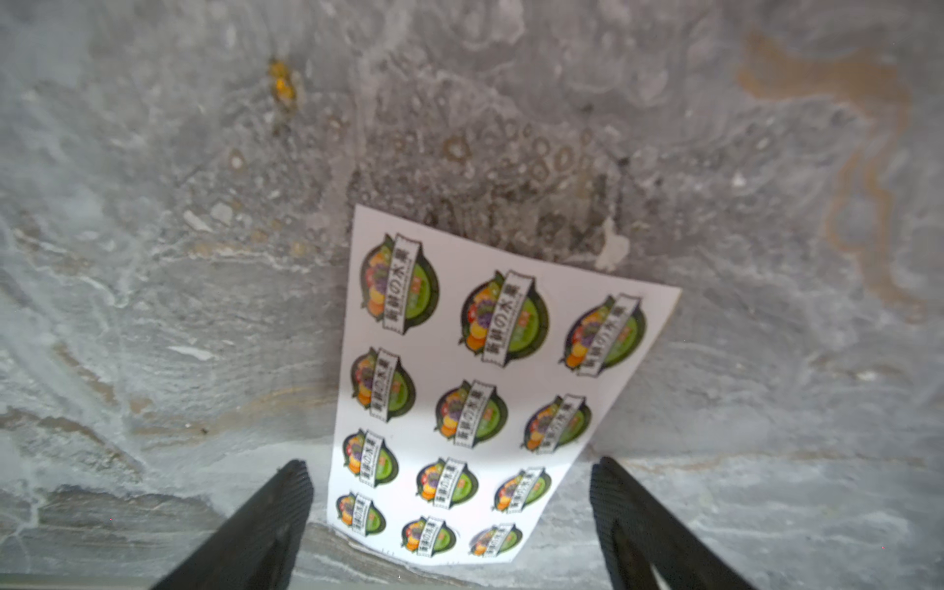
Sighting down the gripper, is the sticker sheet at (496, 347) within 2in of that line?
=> yes
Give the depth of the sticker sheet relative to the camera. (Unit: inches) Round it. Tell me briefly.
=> Around 3in.
